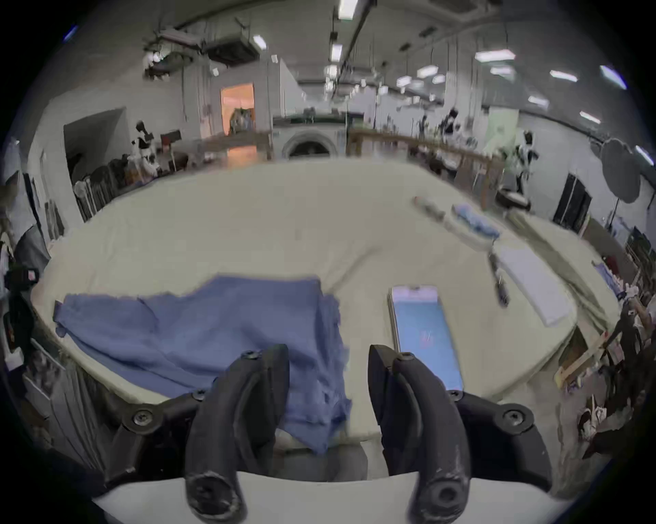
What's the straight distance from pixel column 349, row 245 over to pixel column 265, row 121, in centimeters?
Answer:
My estimate is 660.2 cm.
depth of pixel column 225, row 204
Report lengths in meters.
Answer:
Somewhere near 0.511 m.
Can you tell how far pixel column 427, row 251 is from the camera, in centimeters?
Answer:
It's 33.5 cm away.
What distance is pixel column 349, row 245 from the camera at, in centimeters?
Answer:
The depth is 35.0 cm.
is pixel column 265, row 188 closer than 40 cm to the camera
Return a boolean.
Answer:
false
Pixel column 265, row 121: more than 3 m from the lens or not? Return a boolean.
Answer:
true
